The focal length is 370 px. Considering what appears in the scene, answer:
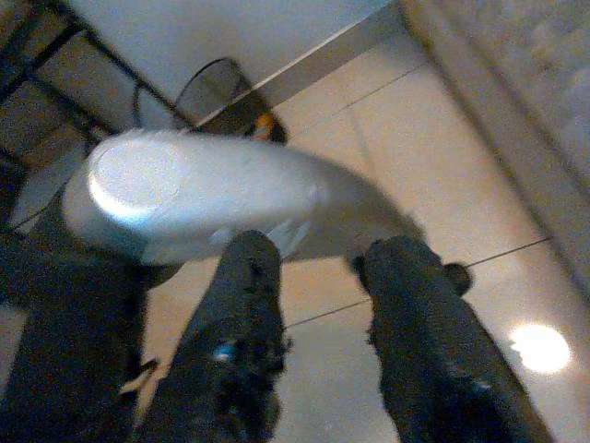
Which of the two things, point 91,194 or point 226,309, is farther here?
point 91,194

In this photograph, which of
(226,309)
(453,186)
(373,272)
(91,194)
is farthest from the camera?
(453,186)

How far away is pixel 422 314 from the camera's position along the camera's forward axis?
6.8 centimetres

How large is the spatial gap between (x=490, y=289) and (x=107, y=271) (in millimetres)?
645

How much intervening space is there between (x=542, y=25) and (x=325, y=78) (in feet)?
2.81

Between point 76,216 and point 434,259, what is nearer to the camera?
point 434,259

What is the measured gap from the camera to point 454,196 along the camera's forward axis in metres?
0.78

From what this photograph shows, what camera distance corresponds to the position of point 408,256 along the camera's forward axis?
3.38 inches

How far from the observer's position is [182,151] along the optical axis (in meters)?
0.24

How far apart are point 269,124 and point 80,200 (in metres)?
0.93

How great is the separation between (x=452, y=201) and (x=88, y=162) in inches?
28.04

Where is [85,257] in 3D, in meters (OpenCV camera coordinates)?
(-0.128, 0.024, 0.230)

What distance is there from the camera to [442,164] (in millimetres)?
817

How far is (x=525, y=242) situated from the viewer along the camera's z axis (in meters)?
0.66

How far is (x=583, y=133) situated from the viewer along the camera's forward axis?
1.151ft

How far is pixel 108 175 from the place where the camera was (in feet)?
0.71

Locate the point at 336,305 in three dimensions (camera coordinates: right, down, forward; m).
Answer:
(0.089, 0.183, 0.796)

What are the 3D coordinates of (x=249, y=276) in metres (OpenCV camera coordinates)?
(-0.009, 0.011, 0.074)

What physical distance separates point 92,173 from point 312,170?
0.510ft

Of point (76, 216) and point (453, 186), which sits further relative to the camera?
point (453, 186)

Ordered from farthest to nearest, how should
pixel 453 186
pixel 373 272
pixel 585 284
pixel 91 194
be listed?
pixel 453 186 → pixel 585 284 → pixel 91 194 → pixel 373 272

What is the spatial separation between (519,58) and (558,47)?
9.2 cm

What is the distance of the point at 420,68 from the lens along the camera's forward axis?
93.2cm
